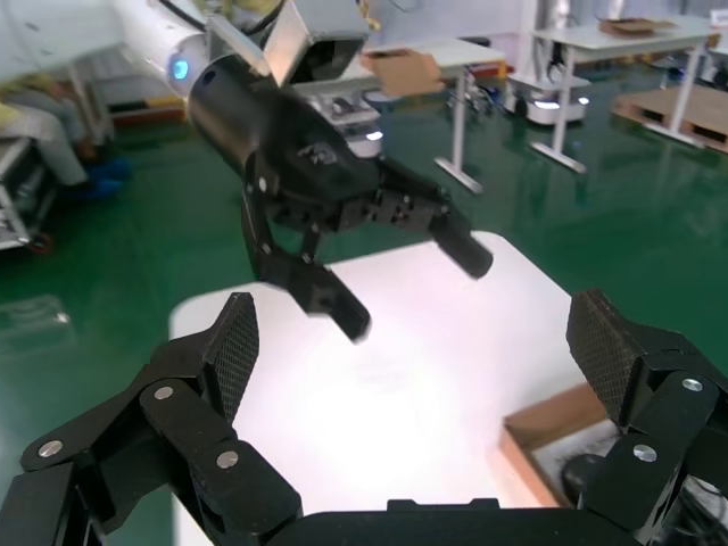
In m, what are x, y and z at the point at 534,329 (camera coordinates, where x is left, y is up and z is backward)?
(-0.249, -0.083, -0.717)

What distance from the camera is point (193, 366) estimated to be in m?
0.110

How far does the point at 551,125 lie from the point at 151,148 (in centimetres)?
271.2

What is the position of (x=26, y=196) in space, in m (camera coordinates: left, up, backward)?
(1.440, 0.327, -2.156)

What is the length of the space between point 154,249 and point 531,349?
79.18 inches

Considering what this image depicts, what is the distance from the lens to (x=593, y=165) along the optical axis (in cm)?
277.6

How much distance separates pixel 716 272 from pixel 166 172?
291.7cm

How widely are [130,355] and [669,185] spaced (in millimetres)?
2633

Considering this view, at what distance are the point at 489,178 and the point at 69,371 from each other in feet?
6.989

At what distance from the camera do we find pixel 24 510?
0.075 m

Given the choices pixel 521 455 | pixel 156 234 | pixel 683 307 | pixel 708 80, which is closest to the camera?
pixel 521 455

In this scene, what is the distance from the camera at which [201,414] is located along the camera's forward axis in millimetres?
93

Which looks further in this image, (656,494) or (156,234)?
(156,234)

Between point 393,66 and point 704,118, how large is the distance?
82.42 inches

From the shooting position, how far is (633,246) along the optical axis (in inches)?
81.04

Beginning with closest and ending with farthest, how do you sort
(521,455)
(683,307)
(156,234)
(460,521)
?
1. (460,521)
2. (521,455)
3. (683,307)
4. (156,234)

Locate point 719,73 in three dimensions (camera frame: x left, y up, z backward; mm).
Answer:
(-2528, 1420, -3424)

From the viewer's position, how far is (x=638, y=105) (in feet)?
10.451

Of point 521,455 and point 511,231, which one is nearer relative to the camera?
point 521,455

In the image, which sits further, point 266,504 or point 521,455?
point 521,455

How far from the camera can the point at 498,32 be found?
3.479 metres

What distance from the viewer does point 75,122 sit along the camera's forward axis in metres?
2.774

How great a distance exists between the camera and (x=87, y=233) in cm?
243.3
